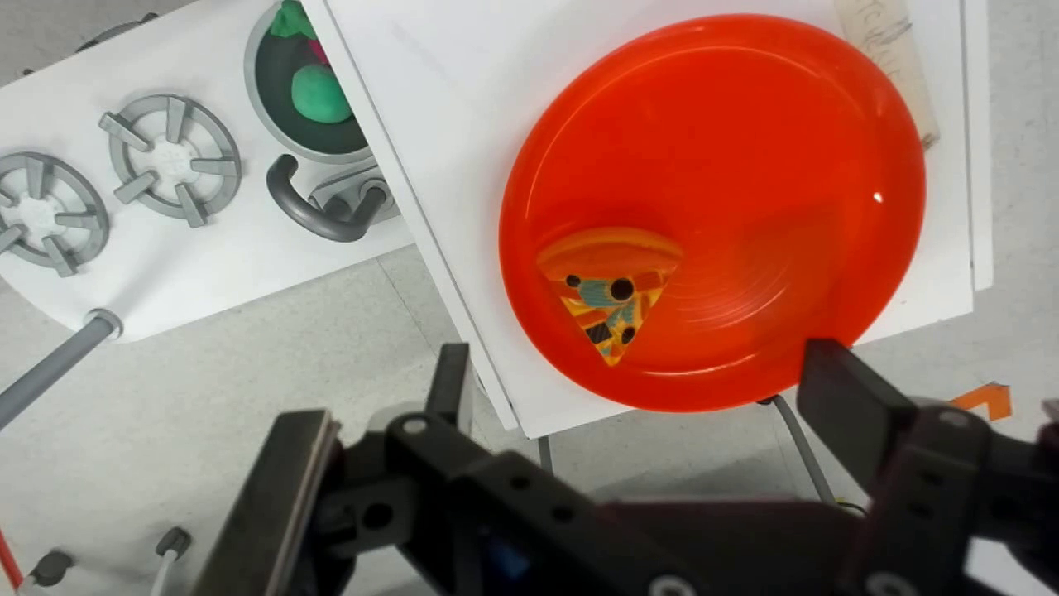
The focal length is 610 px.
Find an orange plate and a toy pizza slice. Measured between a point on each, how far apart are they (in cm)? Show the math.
Orange plate: at (725, 139), depth ≈ 26.5 cm
Toy pizza slice: at (608, 267), depth ≈ 27.3 cm
Offset in the image plane ≈ 7.5 cm
Depth offset = 27.3 − 26.5 = 0.8 cm
Distance = √(offset in the image plane² + depth offset²) = √(7.5² + 0.8²) = 7.5 cm
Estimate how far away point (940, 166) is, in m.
0.270
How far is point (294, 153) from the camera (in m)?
0.659
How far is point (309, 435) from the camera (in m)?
0.108
